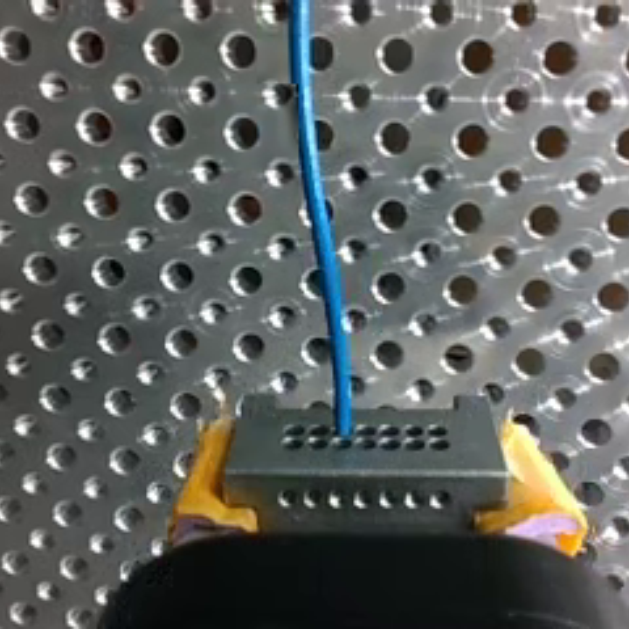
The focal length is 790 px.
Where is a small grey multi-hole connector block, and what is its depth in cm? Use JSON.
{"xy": [407, 478], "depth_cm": 11.3}
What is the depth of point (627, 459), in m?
0.233
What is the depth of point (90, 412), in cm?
24.2
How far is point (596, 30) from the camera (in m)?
0.193
